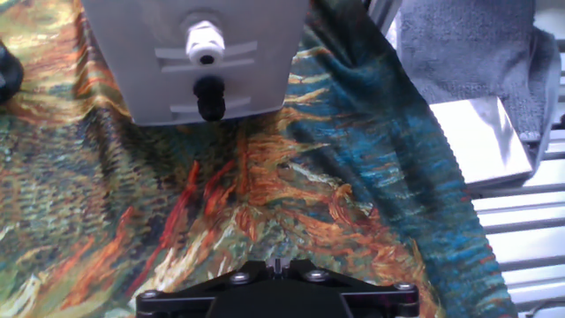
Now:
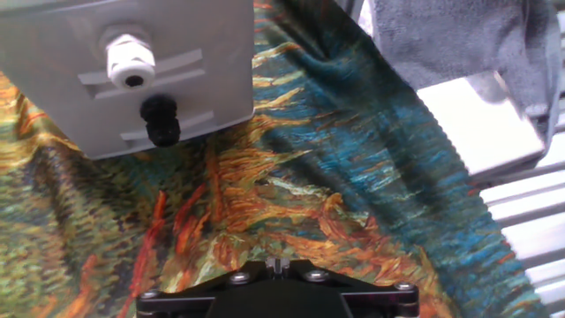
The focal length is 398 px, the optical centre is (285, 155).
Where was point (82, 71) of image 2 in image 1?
[159, 46]
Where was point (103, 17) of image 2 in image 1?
[190, 5]
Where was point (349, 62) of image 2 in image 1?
[373, 71]
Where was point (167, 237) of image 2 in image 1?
[198, 200]
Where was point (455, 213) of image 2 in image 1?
[448, 215]
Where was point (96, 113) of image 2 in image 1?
[157, 84]
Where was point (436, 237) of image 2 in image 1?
[429, 233]
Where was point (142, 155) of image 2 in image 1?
[182, 127]
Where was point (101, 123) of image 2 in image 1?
[158, 93]
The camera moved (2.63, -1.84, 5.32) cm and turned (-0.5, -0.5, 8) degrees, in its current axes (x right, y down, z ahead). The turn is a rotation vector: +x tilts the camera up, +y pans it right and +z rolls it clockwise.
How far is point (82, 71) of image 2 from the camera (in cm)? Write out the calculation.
Same point in image 1: (159, 46)
Lens distortion: small
Corrected for the turn = (159, 46) rotated by (0.5, 0.5, -8) degrees = (148, 61)
Disparity in x = 148 − 82 = 66 px
Pixels from centre = 148 − 285 = -137 px
Depth = (focal length × move right − pixels from centre × move ahead) ÷ disparity = (398 × 2.63 − (-137) × 5.32) ÷ 66 = (1046.74 − (-728.84)) ÷ 66 = 1775.58 ÷ 66 = 26.9 cm
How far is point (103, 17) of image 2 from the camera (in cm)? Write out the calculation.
Same point in image 1: (190, 5)
Lens distortion: small
Corrected for the turn = (190, 5) rotated by (0.5, 0.5, -8) degrees = (173, 16)
Disparity in x = 173 − 103 = 70 px
Pixels from centre = 173 − 285 = -112 px
Depth = (focal length × move right − pixels from centre × move ahead) ÷ disparity = (398 × 2.63 − (-112) × 5.32) ÷ 70 = (1046.74 − (-595.84)) ÷ 70 = 1642.58 ÷ 70 = 23.5 cm
